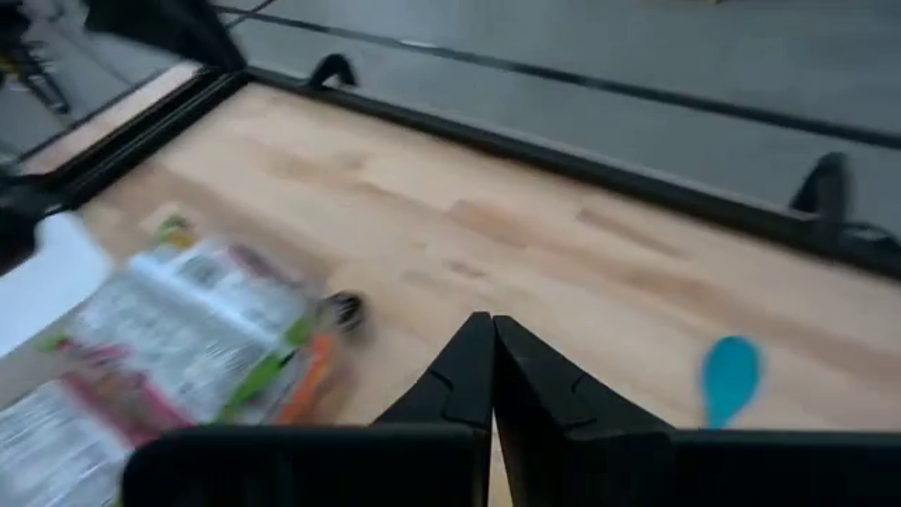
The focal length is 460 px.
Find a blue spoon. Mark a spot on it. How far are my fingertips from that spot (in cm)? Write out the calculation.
Where the fingertips would meet: pixel (496, 334), depth ≈ 10.9 cm
Blue spoon: pixel (734, 366), depth ≈ 32.3 cm
Forward = object depth − fingertip depth = 32.3 − 10.9 = 21.4 cm
Right of the fingertips ≈ 19.0 cm
Down from the fingertips ≈ 6.0 cm
Distance = √(forward² + right² + down²) = √(21.4² + 19.0² + 6.0²) = 29.2 cm
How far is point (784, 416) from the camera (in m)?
0.308
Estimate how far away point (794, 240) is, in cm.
37.9
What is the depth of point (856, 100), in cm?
174.1
